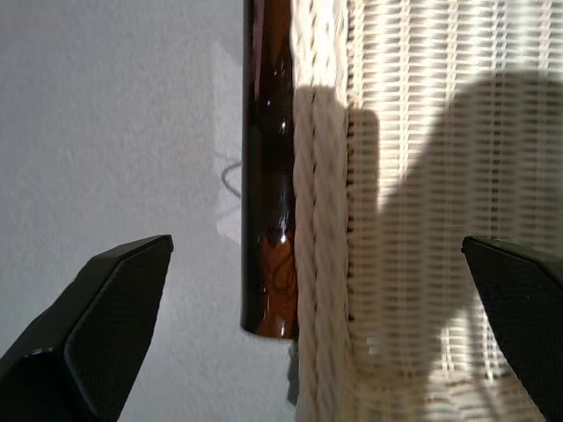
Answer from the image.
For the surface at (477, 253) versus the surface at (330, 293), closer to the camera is the surface at (477, 253).
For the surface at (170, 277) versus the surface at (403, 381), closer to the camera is the surface at (403, 381).
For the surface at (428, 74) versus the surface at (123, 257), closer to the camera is the surface at (123, 257).
